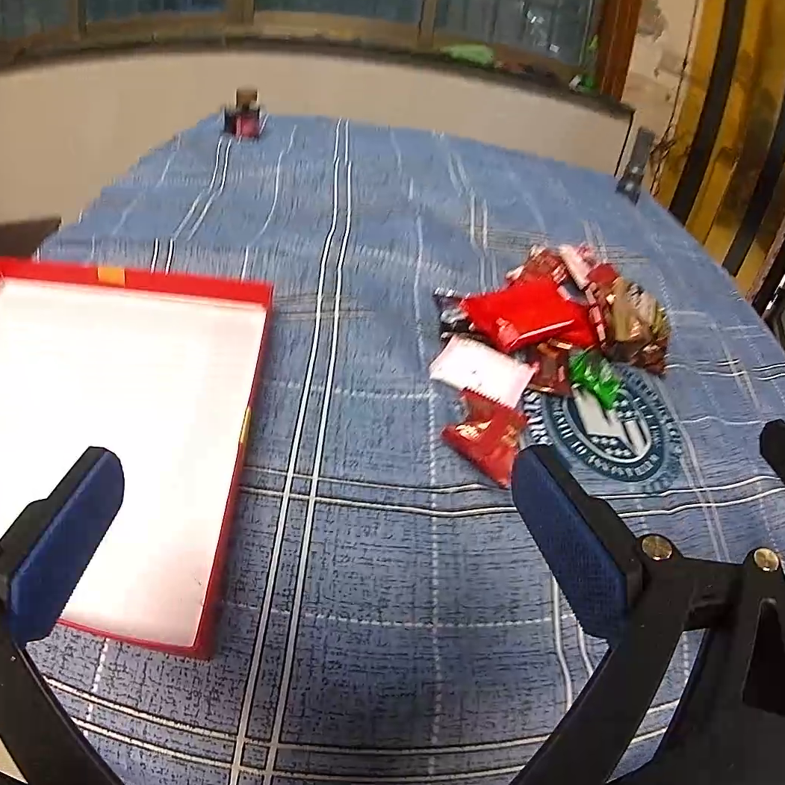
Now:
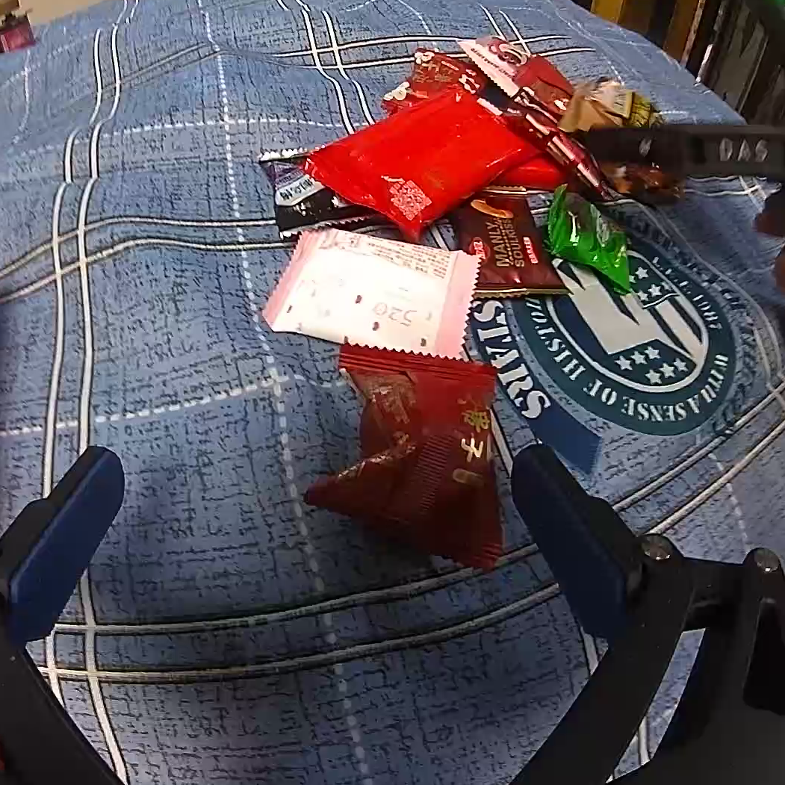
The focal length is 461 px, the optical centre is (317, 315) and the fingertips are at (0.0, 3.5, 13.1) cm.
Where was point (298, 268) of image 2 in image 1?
[448, 352]
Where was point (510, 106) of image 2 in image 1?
[578, 295]
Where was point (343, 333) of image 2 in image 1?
[464, 384]
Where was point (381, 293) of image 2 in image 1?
[484, 372]
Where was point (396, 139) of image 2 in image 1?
[508, 300]
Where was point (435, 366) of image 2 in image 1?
[501, 408]
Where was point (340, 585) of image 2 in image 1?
[443, 482]
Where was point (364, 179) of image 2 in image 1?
[488, 318]
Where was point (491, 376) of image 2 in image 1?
[525, 421]
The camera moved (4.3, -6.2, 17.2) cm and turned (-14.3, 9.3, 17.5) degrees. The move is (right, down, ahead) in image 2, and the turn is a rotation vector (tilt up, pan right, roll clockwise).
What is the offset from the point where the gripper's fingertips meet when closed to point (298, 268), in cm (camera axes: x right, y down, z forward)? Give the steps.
Same point in image 1: (448, 352)
Lens distortion: too large to triangulate
Estimated depth ≈ 17.1 cm
Right of the camera = (x - centre x) · depth / focal length = (298 - 317) · 17.1 / 461 = -0.7 cm
Down from the camera = (y - centre y) · depth / focal length = (268 - 315) · 17.1 / 461 = -1.7 cm
Offset = (right, down, depth) - fingertips = (-0.7, -1.7, 17.1) - (0.0, 3.5, 13.1) = (-0.7, -5.2, 4.0) cm
Between the fingers? no
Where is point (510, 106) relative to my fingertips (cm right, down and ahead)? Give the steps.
Same point in image 1: (578, 295)
Lens distortion: too large to triangulate
Estimated depth ≈ 22.7 cm
Right of the camera ≈ 11.0 cm
Down from the camera ≈ -11.9 cm
Offset = (right, down, depth) - fingertips = (11.0, -11.9, 22.7) - (0.0, 3.5, 13.1) = (11.0, -15.4, 9.6) cm
Between the fingers? no
